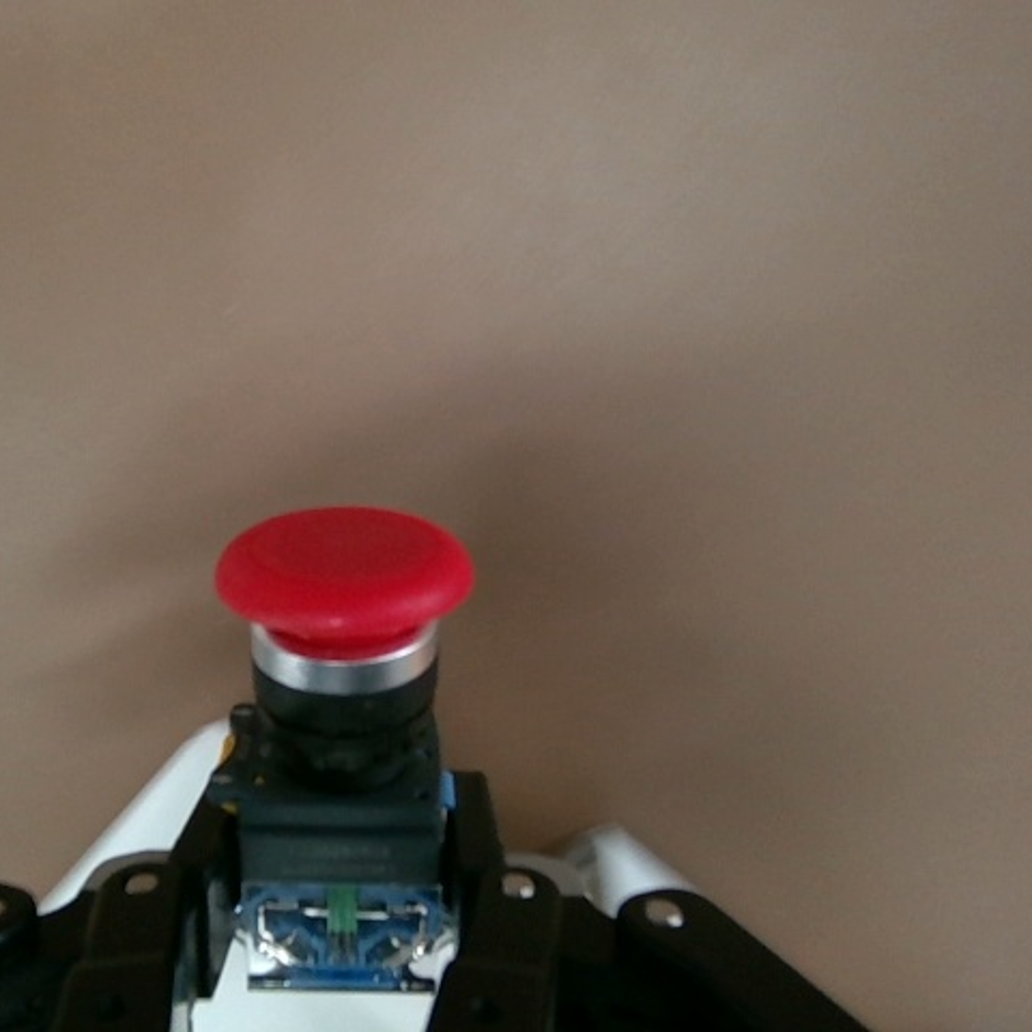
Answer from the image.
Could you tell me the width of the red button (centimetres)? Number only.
4
